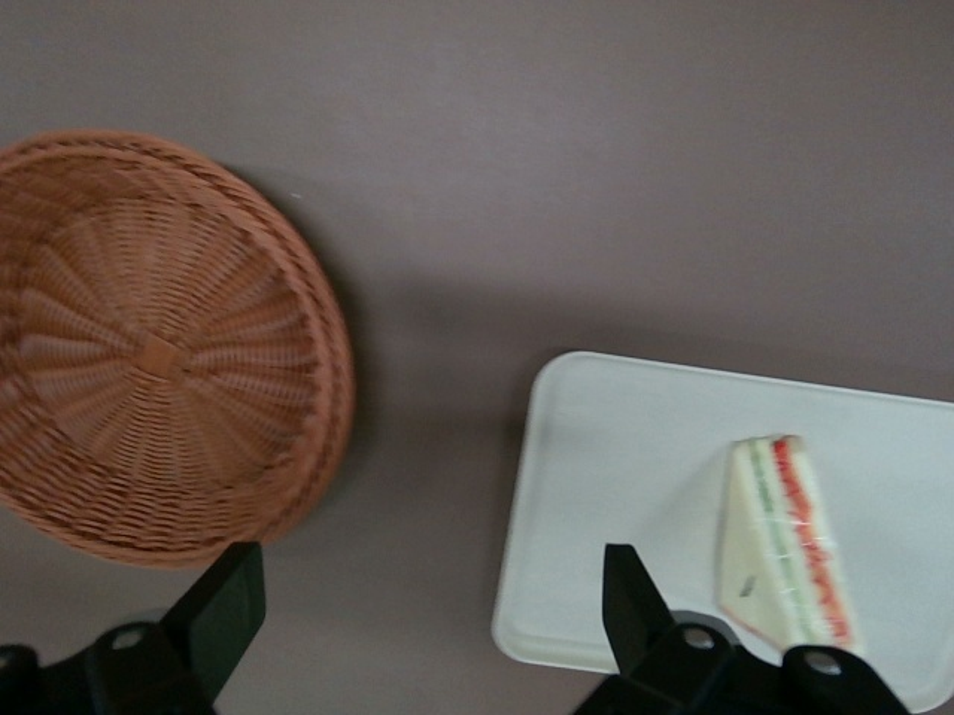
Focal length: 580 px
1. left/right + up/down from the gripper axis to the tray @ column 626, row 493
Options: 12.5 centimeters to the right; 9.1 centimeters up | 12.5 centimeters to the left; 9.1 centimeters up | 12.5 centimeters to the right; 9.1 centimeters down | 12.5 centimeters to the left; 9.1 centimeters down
12.5 centimeters to the right; 9.1 centimeters down
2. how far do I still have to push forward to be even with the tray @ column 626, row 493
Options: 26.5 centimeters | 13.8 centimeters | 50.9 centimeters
26.5 centimeters
